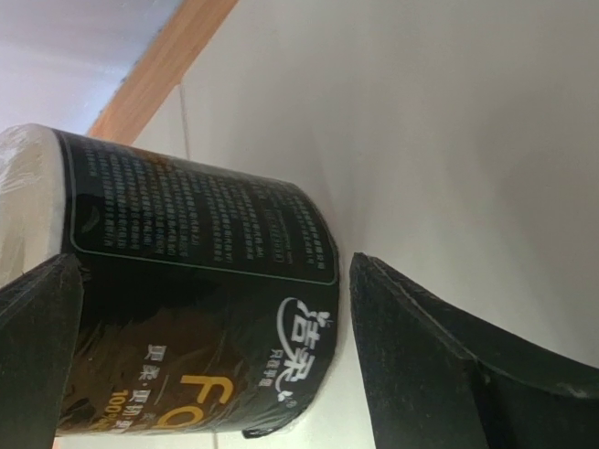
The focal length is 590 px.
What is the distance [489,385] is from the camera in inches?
3.02

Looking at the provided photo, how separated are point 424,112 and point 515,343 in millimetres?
112

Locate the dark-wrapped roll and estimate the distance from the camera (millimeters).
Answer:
(199, 220), 182 millimeters

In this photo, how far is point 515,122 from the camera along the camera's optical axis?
0.166 meters

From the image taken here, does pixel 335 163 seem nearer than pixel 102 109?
Yes

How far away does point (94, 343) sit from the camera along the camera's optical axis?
160 millimetres

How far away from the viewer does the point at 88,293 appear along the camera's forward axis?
0.512ft

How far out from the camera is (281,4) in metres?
0.280

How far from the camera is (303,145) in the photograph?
9.60 inches

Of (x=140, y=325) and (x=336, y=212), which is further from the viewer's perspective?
(x=336, y=212)

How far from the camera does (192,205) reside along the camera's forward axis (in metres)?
0.183

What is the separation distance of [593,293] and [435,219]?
0.050m

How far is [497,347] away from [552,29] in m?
0.104

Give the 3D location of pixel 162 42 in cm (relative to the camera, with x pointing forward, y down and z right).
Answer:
(41.0, -13.1, -9.9)

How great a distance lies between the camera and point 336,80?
0.233m

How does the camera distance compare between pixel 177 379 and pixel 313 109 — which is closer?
pixel 177 379

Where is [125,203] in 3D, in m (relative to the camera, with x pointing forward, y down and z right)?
(0.167, -0.006, -0.051)

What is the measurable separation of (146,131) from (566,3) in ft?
0.970
